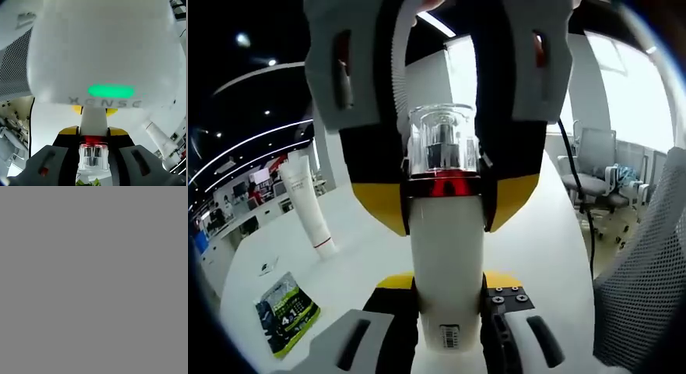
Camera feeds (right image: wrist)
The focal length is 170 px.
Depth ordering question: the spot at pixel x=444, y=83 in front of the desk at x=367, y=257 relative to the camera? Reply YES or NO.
NO
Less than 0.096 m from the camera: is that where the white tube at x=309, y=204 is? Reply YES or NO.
NO
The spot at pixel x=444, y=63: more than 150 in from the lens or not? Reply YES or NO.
NO
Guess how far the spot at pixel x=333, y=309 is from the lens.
12.9 cm
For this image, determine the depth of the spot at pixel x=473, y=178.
7.5 cm
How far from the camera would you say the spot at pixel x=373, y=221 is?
35.9 cm
